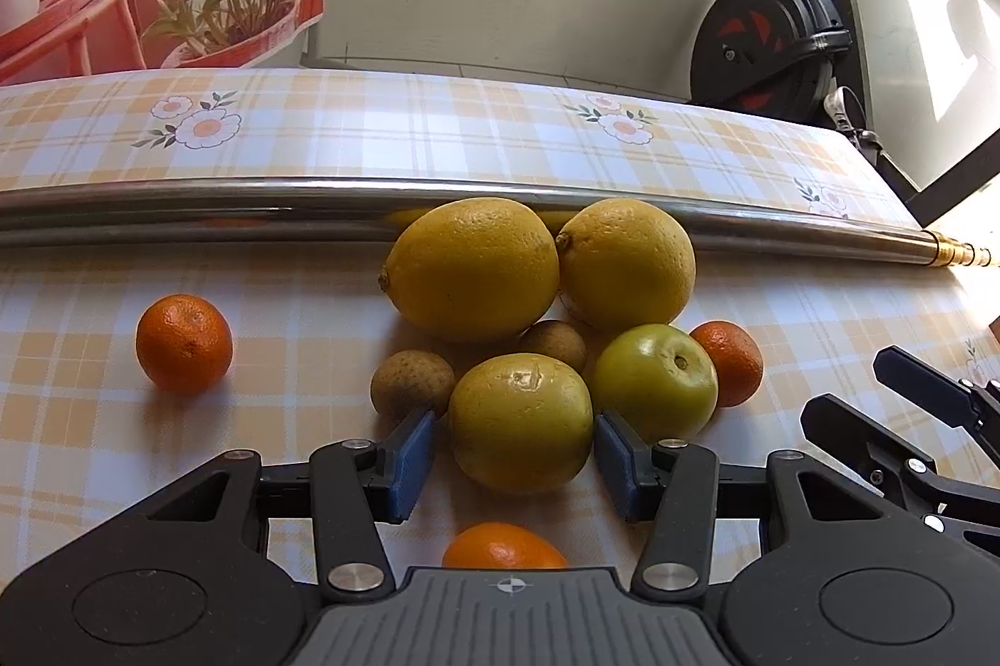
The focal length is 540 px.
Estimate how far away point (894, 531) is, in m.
0.059
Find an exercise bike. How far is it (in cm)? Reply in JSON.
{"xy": [777, 48], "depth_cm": 97.5}
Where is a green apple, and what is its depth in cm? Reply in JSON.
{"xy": [655, 373], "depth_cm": 17.4}
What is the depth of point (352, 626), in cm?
5.0
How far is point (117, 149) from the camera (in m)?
0.230
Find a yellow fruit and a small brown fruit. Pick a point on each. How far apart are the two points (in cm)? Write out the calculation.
Yellow fruit: pixel (472, 271), depth: about 17.9 cm
Small brown fruit: pixel (552, 338), depth: about 19.3 cm
Gap across the image: about 3.6 cm
Depth gap = 19.3 - 17.9 = 1.4 cm
Straight-line distance = sqrt(gap across the image^2 + depth gap^2) = sqrt(3.6^2 + 1.4^2) = 3.9 cm
